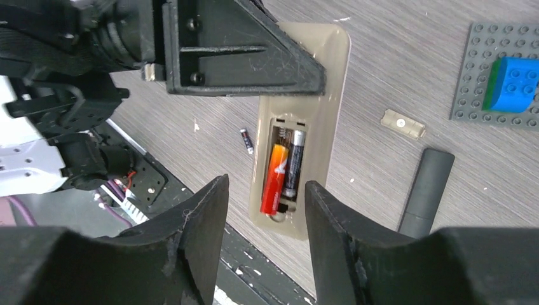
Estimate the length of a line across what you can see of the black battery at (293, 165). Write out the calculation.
True size ≈ 4.3 cm
Opposite edges: (289, 197), (299, 130)
Size in pixels = √((299 − 289)² + (197 − 130)²) = 68 px
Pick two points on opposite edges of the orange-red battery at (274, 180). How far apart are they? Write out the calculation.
True size ≈ 4.2 cm
Opposite edges: (267, 213), (282, 145)
Size in pixels = √((282 − 267)² + (213 − 145)²) = 70 px
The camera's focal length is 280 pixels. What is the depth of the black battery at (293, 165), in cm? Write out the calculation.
Distance from the camera = focal length × true size / size in pixels = 280 × 4.3 / 68 = 17.7 cm
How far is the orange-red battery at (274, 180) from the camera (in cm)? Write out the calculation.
Distance from the camera = focal length × true size / size in pixels = 280 × 4.2 / 70 = 16.8 cm
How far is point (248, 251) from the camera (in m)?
0.471
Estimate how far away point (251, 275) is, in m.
0.471
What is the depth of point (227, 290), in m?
0.483
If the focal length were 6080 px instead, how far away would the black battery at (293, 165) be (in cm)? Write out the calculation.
Distance from the camera = focal length × true size / size in pixels = 6080 × 4.3 / 68 = 384.5 cm
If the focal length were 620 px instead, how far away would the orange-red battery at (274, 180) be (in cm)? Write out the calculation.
Distance from the camera = focal length × true size / size in pixels = 620 × 4.2 / 70 = 37.2 cm
